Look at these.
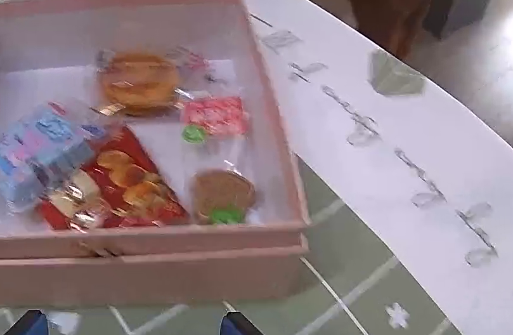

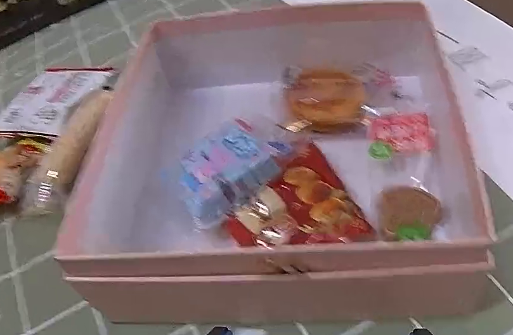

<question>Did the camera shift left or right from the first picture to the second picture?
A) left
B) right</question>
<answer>A</answer>
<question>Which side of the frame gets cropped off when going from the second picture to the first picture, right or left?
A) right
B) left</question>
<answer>B</answer>
